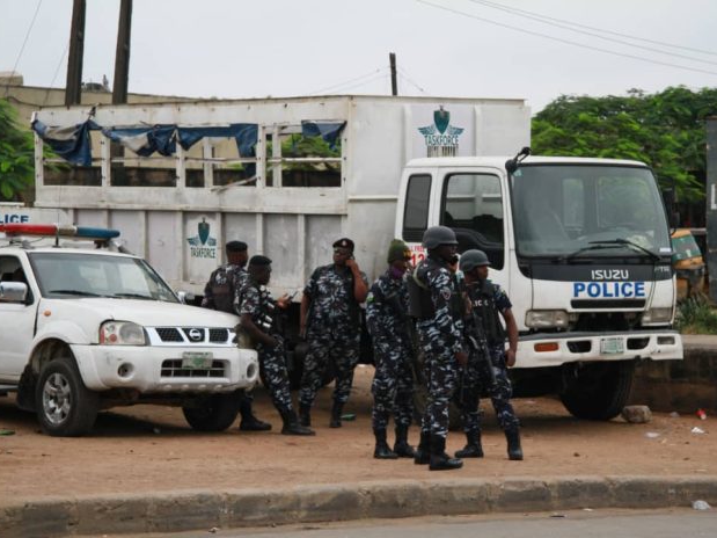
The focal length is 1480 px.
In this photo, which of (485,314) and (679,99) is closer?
(485,314)

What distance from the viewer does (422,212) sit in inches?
536

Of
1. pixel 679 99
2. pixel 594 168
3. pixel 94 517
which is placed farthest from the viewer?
pixel 679 99

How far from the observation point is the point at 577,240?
13.1 m

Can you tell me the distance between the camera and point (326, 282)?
13503 mm

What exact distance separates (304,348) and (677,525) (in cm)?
660

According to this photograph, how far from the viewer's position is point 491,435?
13498 mm

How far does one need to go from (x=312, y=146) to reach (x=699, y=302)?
29.0 feet

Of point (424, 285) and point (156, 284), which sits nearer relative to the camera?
point (424, 285)

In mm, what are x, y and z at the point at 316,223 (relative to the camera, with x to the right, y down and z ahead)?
(-403, -442, 14308)

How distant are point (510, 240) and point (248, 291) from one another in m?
2.32

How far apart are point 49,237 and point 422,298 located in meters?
5.07

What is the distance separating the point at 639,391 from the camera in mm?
15663

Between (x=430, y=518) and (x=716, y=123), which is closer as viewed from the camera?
(x=430, y=518)

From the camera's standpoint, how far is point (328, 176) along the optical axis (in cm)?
1500

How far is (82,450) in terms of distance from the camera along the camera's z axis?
11393 mm

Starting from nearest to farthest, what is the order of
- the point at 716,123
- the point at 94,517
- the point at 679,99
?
the point at 94,517
the point at 716,123
the point at 679,99

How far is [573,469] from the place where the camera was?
10.7 meters

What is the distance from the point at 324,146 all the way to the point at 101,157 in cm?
260

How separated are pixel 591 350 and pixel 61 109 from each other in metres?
7.85

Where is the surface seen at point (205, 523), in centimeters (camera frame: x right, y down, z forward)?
(-90, 149, 870)

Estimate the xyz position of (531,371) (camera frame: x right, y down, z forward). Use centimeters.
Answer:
(159, 94, 1361)

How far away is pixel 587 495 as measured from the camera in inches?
385
